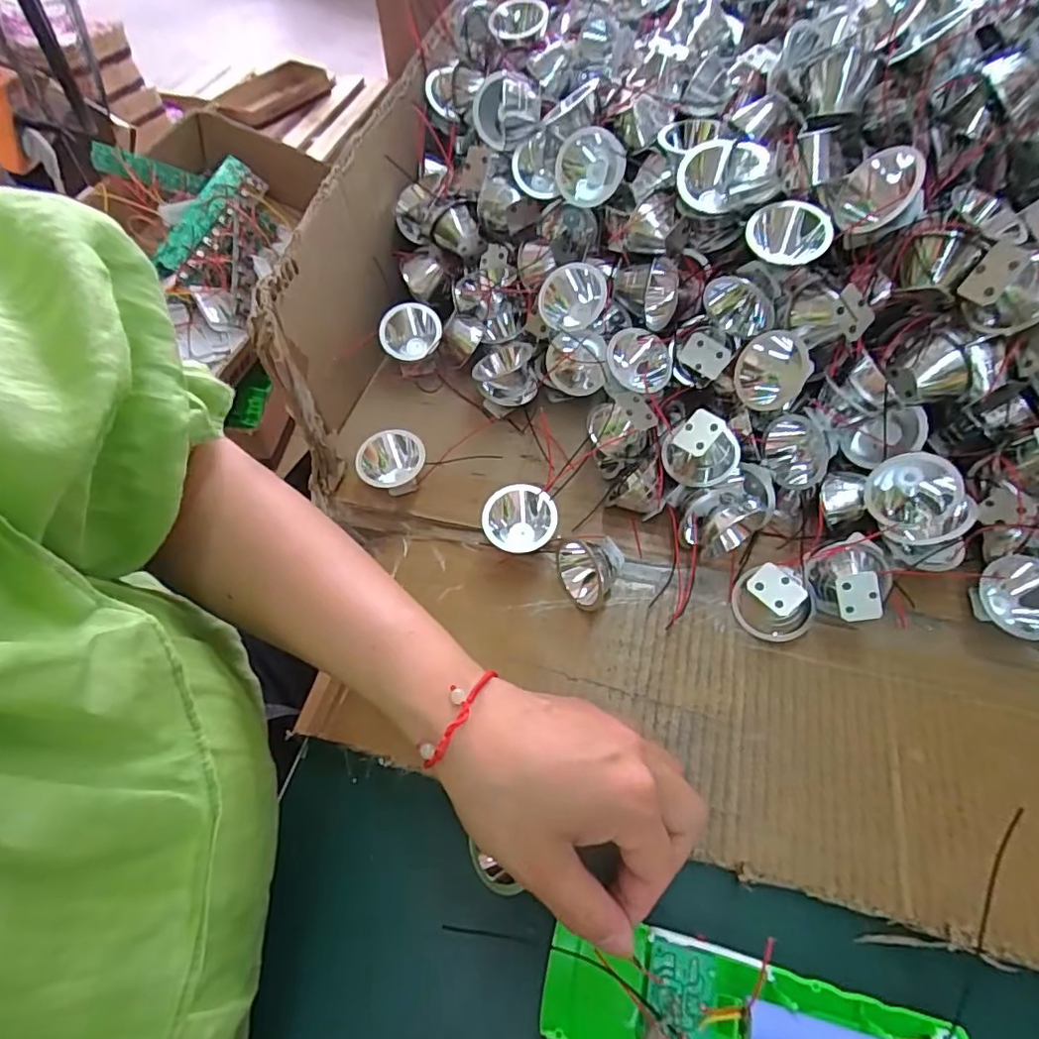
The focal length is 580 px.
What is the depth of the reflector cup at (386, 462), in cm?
38.9
